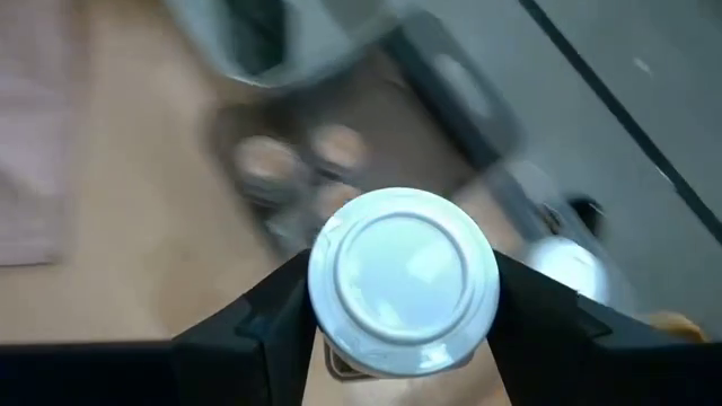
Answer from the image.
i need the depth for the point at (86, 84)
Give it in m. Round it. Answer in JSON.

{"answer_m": 0.30}

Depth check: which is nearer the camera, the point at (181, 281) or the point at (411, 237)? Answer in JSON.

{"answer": "point at (411, 237)"}

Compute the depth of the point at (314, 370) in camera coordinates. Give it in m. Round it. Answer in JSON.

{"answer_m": 0.28}

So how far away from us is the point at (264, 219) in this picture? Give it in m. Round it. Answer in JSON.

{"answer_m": 0.30}

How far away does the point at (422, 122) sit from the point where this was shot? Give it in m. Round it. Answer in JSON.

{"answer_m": 0.35}

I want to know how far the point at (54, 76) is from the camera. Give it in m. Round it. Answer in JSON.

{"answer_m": 0.29}

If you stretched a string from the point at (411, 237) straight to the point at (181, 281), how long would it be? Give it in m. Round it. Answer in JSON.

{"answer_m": 0.25}

